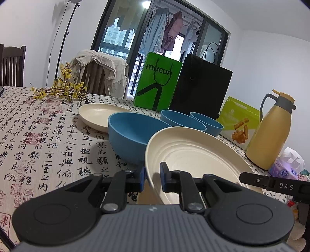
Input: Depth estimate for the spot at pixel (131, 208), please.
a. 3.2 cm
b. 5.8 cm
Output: b
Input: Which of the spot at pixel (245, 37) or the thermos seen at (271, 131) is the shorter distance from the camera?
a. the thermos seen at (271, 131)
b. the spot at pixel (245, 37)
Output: a
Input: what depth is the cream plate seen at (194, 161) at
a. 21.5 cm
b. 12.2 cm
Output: a
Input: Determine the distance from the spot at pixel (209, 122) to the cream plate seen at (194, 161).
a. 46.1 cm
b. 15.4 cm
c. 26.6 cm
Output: a
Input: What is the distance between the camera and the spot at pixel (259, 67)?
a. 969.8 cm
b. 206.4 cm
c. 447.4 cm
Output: b
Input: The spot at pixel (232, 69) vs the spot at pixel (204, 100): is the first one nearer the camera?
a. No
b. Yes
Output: a
